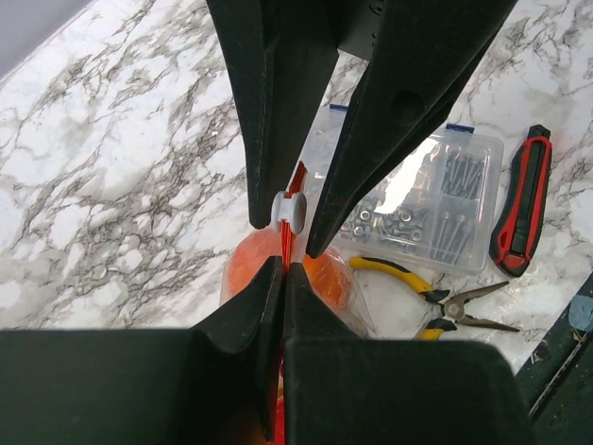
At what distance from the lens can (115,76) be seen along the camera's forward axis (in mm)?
491

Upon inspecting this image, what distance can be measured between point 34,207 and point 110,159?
10.7 cm

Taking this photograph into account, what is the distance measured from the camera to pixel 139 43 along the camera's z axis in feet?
1.650

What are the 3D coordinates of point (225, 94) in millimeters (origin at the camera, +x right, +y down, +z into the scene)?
(-88, -159, 457)

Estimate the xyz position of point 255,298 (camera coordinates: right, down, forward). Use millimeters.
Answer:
(-11, 21, 101)

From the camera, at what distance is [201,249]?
399mm

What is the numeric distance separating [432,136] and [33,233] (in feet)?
1.527

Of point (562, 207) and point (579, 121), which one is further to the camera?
point (579, 121)

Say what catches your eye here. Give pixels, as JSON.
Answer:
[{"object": "orange-red zipper", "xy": [286, 242]}]

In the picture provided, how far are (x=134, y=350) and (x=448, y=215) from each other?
0.371m

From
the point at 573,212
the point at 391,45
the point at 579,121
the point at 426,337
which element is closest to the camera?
the point at 391,45

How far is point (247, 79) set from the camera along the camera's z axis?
10.5cm

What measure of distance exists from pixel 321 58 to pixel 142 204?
13.83 inches

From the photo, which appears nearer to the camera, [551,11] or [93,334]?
[93,334]

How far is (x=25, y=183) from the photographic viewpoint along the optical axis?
0.458 metres

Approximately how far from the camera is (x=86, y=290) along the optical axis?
403mm

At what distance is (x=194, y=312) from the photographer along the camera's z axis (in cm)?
38.0

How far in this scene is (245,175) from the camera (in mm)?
420
